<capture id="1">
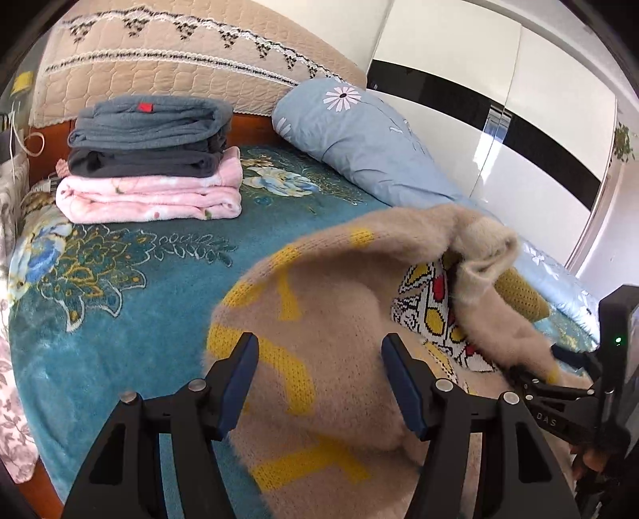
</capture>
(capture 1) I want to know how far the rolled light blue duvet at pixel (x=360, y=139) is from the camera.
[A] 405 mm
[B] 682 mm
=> B
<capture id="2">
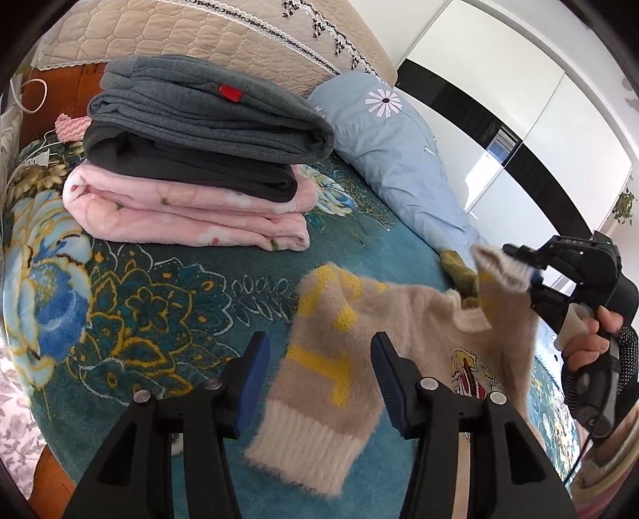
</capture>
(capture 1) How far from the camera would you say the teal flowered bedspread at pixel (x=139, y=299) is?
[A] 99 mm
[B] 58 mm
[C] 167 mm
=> C
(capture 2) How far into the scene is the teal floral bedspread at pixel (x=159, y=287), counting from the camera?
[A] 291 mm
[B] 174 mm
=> B
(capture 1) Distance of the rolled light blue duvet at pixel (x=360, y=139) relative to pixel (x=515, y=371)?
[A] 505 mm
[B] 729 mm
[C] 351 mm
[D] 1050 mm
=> B
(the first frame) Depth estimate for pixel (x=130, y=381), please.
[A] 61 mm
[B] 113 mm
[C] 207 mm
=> B
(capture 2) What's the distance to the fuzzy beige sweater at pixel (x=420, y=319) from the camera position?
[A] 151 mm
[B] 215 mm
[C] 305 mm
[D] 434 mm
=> C
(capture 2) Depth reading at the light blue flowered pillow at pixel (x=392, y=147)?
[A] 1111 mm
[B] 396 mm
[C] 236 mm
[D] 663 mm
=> D
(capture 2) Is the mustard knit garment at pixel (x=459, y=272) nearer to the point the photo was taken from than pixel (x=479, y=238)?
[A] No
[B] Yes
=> B
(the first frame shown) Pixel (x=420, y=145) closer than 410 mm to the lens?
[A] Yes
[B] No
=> B
